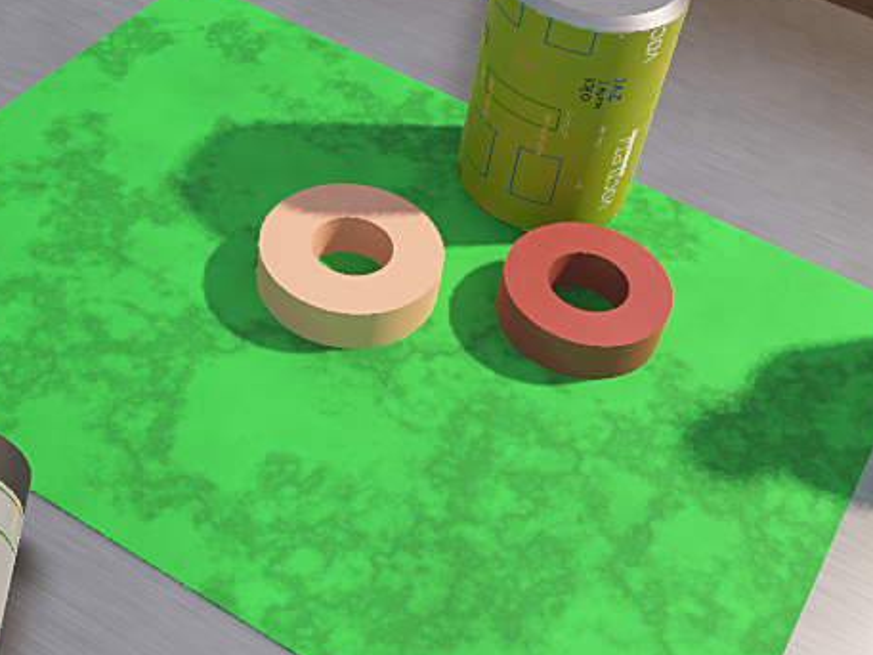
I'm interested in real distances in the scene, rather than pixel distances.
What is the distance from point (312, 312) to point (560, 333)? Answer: 4 inches.
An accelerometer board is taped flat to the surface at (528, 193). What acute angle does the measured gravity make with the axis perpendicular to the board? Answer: 90 degrees.
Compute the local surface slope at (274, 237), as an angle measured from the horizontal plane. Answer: 0 degrees.
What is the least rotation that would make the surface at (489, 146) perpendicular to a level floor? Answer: 0 degrees.
